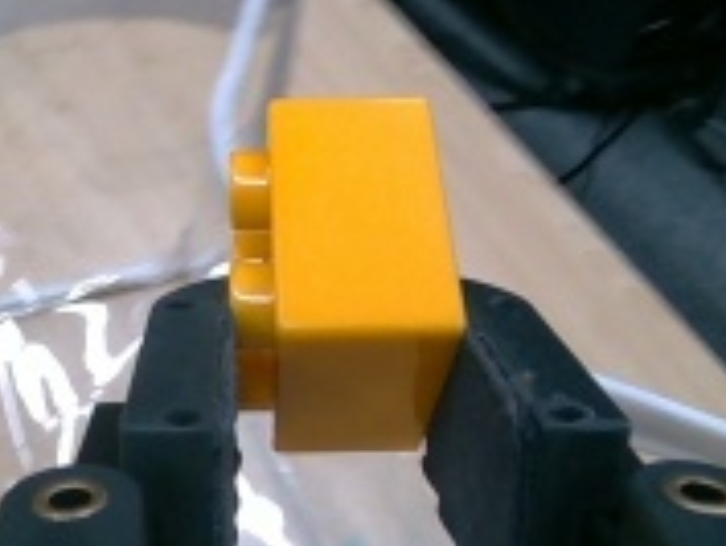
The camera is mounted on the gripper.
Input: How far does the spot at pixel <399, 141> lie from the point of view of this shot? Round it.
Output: 11 cm
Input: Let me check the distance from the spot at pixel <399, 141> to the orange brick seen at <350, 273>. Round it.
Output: 2 cm
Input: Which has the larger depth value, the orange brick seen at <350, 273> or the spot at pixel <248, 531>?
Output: the spot at pixel <248, 531>
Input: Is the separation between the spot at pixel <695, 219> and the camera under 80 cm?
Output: no
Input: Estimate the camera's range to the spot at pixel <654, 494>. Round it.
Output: 7 cm
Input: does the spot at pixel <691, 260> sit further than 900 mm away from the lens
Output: yes
